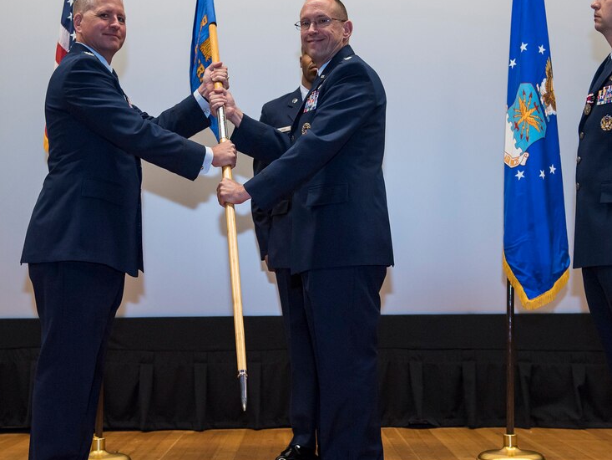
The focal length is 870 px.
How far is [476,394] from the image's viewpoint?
4.95 metres

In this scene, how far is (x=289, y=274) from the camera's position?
13.3 feet

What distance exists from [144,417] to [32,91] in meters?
2.01

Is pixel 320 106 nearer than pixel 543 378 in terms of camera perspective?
Yes

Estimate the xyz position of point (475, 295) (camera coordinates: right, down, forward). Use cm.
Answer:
(99, 38, 508)

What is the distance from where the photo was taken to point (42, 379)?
289 cm

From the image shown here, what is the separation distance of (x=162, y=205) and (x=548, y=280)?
2.30m

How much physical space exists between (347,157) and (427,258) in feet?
7.11

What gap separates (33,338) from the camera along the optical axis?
194 inches

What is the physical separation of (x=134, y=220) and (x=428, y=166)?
2.45 m

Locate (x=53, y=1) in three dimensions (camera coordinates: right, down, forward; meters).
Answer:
(-1.49, -1.35, 5.12)

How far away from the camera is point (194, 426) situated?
16.1ft

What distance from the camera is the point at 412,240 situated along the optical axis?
5.12 meters

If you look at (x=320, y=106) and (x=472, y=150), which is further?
(x=472, y=150)

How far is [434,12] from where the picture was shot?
5150 mm

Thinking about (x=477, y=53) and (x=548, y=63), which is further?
(x=477, y=53)

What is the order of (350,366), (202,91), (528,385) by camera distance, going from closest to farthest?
(350,366) < (202,91) < (528,385)

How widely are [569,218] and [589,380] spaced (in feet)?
3.05

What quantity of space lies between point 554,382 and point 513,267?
124cm

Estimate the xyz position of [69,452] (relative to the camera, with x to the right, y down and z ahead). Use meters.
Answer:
(-0.79, 0.74, 2.88)

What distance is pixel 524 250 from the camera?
13.2ft

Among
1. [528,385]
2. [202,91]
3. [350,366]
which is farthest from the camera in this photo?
[528,385]

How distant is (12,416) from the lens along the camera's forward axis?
4882 mm
